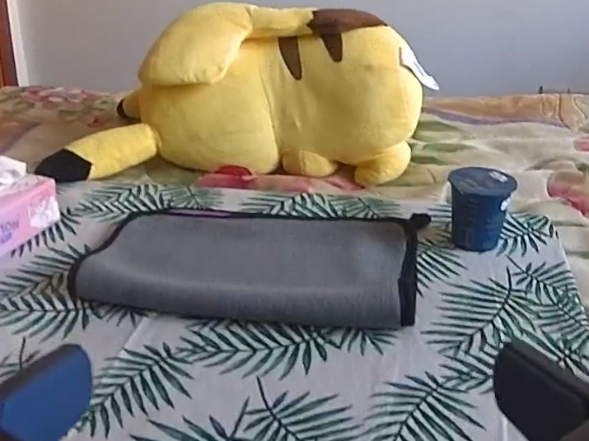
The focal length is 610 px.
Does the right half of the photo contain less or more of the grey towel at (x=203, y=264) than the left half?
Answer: Less
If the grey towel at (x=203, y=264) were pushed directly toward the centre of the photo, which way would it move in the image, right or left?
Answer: Right
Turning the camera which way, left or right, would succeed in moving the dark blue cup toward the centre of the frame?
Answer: Right
